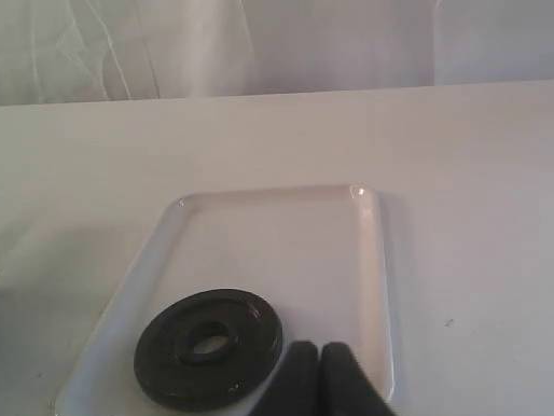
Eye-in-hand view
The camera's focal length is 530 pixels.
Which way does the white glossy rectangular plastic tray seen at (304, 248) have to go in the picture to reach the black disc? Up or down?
down
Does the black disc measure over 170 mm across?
no
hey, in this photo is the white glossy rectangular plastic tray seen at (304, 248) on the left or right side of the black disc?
right
